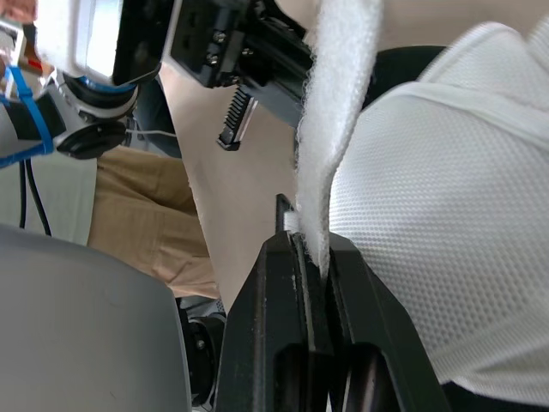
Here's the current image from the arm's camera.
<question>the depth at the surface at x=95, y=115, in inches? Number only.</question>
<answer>10.9</answer>
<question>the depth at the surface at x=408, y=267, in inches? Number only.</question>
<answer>3.5</answer>
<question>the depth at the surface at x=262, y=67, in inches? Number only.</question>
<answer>6.1</answer>
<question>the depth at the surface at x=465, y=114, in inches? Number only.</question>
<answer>3.8</answer>
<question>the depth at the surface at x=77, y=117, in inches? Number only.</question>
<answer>11.1</answer>
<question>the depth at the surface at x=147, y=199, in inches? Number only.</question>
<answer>29.8</answer>
